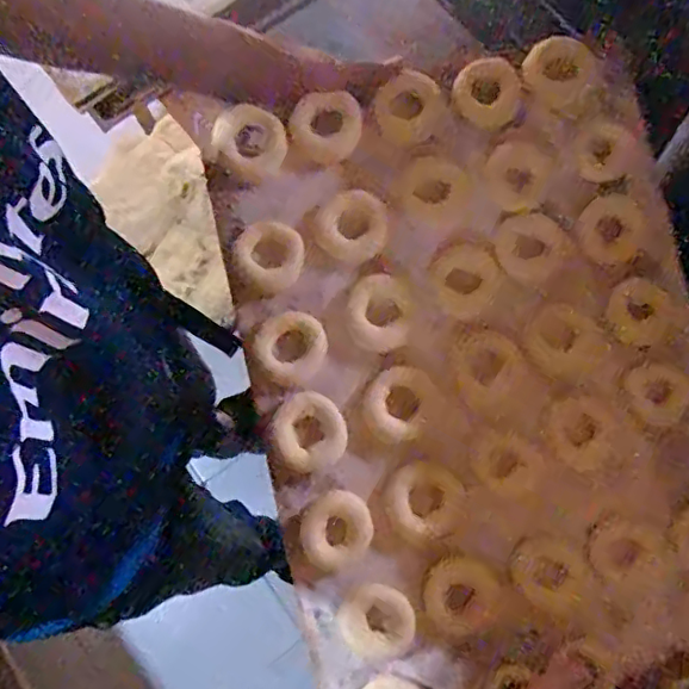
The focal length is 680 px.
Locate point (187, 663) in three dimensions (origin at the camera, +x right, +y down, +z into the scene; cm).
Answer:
(-12.8, 26.0, 55.2)

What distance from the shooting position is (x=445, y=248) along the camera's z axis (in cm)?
63.3

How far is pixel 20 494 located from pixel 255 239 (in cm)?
33.6

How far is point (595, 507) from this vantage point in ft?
2.048

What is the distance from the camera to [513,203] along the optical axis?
0.631 meters

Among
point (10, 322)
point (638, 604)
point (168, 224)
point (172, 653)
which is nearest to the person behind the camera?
point (10, 322)

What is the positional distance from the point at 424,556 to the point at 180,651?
0.720ft

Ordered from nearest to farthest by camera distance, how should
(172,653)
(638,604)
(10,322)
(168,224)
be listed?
(10,322)
(172,653)
(638,604)
(168,224)

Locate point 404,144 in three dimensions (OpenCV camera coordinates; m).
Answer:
(0.056, -0.187, 0.633)

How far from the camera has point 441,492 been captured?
0.607 meters

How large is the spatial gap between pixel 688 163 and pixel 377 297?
12.80 inches

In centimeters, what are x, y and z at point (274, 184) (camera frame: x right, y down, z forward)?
(-6.4, -14.7, 62.2)

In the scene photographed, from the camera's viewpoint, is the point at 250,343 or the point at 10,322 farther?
the point at 250,343

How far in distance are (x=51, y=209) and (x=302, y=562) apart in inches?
14.20

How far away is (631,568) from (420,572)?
19.5cm

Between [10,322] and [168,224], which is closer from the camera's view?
[10,322]

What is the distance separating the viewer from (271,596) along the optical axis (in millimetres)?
590

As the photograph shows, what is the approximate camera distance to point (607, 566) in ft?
2.017

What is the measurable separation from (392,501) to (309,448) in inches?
3.44

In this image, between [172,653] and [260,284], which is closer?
[172,653]

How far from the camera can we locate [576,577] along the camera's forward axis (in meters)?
0.612

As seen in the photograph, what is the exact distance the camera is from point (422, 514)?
23.77 inches

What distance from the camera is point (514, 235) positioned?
2.072 ft
